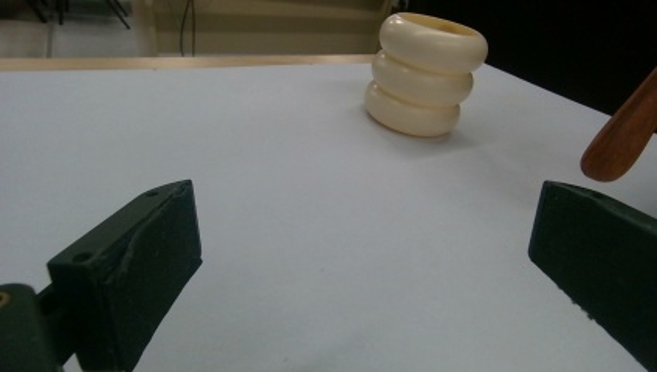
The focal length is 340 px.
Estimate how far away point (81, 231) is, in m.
0.181
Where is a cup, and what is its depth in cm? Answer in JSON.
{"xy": [428, 73], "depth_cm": 30.6}
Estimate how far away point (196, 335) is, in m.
0.148
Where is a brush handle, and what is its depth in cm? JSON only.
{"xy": [625, 132], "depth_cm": 21.9}
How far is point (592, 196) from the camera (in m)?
0.077
